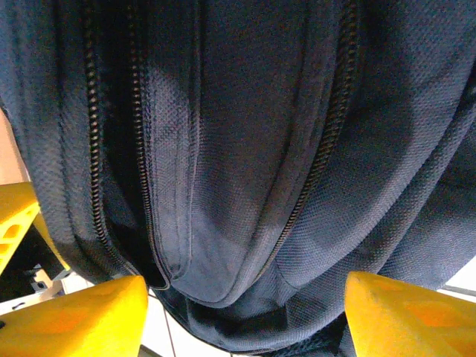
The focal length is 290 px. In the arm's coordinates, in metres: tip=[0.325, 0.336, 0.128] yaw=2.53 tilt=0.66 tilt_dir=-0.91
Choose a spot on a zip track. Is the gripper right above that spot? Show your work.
Zip track: pixel (93, 111)
Where the gripper would land: (272, 264)
Offset right in the picture ≈ -0.022 m
Offset up in the picture ≈ 0.056 m
Picture right, in the arm's axes = (cos(yaw), sin(yaw)) = (cos(2.53), sin(2.53)) = (-0.819, 0.574)
Picture up, in the arm's axes = (-sin(yaw), cos(yaw)) = (-0.574, -0.819)
Move = offset right * picture right + offset up * picture up = -0.022 * (-0.819, 0.574) + 0.056 * (-0.574, -0.819) = (-0.014, -0.058) m
New position = tip + move = (0.325, 0.336) + (-0.014, -0.058) = (0.311, 0.278) m
Length of the move = sqrt((-0.014)^2 + (-0.058)^2) = 0.060 m
Lined up (within 0.02 m)? 0.060 >= 0.02, so no
